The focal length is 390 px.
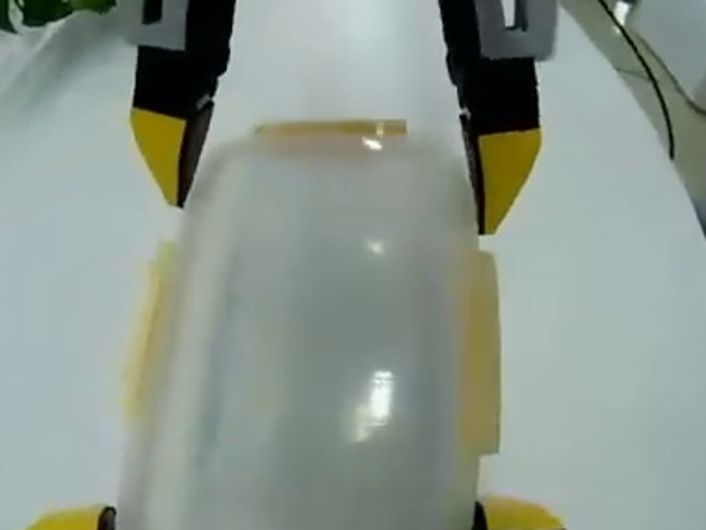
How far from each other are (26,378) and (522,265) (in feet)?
1.010

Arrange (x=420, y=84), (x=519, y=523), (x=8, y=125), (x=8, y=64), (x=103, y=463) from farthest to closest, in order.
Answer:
(x=8, y=64) → (x=8, y=125) → (x=420, y=84) → (x=103, y=463) → (x=519, y=523)

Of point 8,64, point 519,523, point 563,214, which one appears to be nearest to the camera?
point 519,523

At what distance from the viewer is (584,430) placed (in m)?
0.161

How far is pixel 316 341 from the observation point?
151mm

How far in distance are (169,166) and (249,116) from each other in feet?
0.516

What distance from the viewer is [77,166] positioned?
0.862ft

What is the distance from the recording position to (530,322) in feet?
0.618

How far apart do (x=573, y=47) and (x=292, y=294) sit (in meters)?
0.390

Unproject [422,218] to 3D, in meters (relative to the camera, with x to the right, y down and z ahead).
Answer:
(0.032, -0.021, 0.178)

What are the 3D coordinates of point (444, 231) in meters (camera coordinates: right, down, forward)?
(0.042, -0.016, 0.177)

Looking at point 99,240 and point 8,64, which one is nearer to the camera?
point 99,240

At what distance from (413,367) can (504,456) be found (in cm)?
7.0

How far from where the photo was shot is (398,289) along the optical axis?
16.1cm

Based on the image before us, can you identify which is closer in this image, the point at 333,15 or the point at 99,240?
the point at 99,240

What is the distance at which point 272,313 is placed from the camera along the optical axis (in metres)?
0.156

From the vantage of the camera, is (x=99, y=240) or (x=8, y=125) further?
(x=8, y=125)

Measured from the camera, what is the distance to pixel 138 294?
0.666 ft

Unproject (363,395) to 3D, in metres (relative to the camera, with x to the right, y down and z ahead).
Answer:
(0.004, 0.047, 0.139)

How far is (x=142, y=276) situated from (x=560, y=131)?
0.303 metres

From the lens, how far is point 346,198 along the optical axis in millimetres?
179

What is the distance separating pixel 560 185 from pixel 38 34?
841 mm

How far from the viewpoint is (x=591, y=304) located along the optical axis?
192mm
